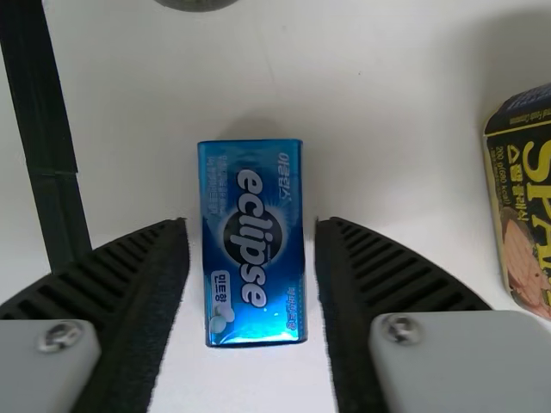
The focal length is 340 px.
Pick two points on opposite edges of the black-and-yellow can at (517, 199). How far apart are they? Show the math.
Physical span ≈ 8.7 cm
Opposite edges: (517, 95), (517, 302)
Span in the image = 302 - 95 = 207 px
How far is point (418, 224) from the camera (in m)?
0.149
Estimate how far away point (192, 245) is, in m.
0.146
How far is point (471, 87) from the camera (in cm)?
14.7
